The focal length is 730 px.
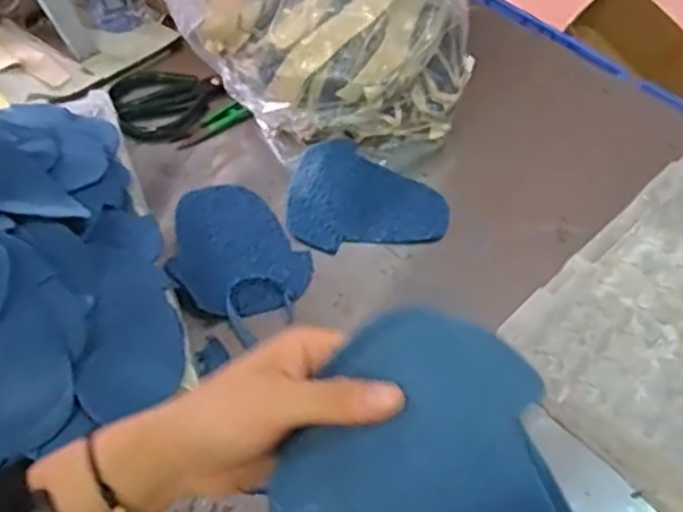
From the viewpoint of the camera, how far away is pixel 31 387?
507mm

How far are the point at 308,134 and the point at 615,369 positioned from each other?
382 mm

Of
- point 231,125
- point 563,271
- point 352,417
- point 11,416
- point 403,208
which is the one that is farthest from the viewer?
point 231,125

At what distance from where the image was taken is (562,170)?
0.88 meters

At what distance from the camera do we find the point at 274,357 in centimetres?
34.3

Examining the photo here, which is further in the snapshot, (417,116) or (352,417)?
(417,116)

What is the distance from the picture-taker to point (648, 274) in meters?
0.66

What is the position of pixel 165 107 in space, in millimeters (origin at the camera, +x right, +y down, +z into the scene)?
(-196, -166, 818)

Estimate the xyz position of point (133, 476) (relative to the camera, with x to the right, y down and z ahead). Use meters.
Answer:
(-0.095, 0.100, 0.334)

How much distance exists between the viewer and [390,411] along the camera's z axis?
0.31 m

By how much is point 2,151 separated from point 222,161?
0.746 feet

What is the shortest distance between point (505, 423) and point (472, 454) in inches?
0.73

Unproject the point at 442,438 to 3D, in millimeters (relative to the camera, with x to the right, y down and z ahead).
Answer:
(42, 76, 300)

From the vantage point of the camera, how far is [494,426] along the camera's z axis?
0.29 meters

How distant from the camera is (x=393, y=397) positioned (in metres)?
0.31

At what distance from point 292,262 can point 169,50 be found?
378 mm

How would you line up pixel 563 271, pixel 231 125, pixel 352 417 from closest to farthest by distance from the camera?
pixel 352 417 → pixel 563 271 → pixel 231 125

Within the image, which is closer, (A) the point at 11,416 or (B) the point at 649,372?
(A) the point at 11,416

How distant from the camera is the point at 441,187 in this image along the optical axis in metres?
0.87

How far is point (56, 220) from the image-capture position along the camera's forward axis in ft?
1.85

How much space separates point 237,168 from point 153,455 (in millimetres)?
478

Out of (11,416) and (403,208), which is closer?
(11,416)

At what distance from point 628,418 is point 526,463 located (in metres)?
0.31
